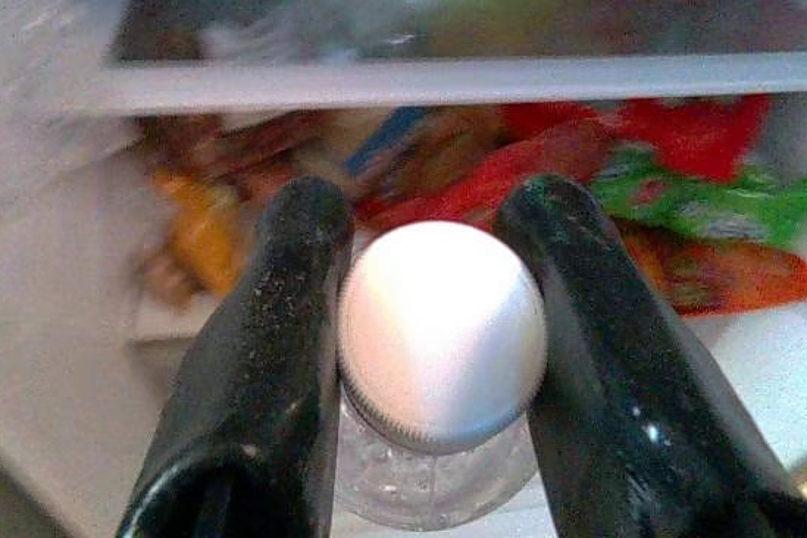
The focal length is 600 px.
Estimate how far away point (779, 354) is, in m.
0.531
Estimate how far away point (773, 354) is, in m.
0.537
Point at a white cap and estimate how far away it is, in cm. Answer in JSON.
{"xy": [443, 325], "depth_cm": 7.2}
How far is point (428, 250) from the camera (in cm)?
8.2
